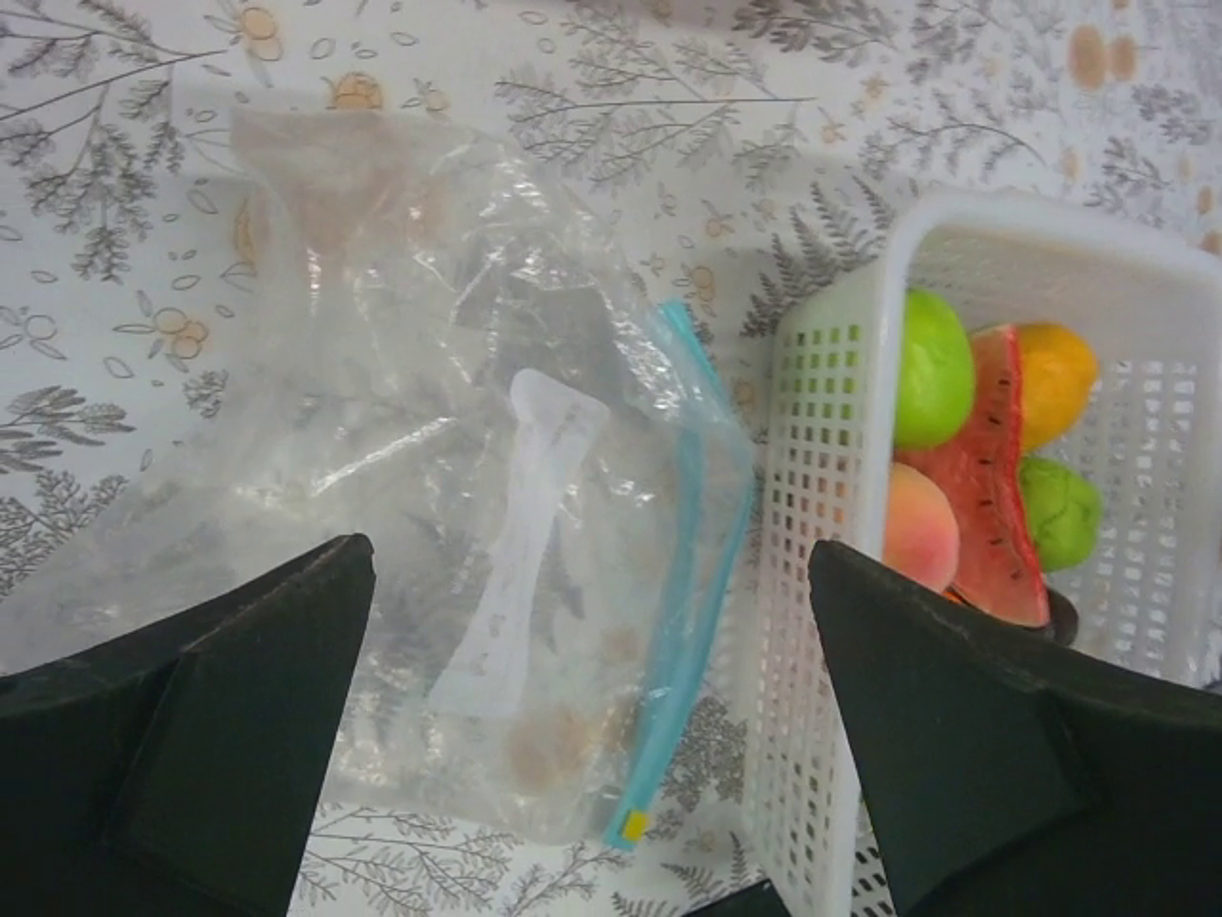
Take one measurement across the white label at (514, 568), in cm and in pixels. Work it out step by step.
Physical span ~ 14.6 cm
Opposite edges: (476, 714), (563, 386)
Span in the image = sqrt((563 - 476)**2 + (714 - 386)**2) = 339 px
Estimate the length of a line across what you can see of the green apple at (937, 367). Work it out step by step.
Physical span ~ 6.4 cm
Opposite edges: (931, 446), (944, 300)
Span in the image = sqrt((944 - 931)**2 + (446 - 300)**2) = 147 px
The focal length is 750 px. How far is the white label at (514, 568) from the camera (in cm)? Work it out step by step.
Depth = focal length * physical span / span in the image = 750 * 14.6 / 339 = 32.3 cm
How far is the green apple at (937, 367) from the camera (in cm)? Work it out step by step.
Depth = focal length * physical span / span in the image = 750 * 6.4 / 147 = 32.7 cm
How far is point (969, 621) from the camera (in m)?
0.100
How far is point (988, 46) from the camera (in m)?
0.425
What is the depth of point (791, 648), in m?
0.337
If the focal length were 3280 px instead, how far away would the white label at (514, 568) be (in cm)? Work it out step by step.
Depth = focal length * physical span / span in the image = 3280 * 14.6 / 339 = 141.3 cm
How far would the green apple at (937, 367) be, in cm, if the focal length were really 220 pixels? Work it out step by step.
Depth = focal length * physical span / span in the image = 220 * 6.4 / 147 = 9.6 cm
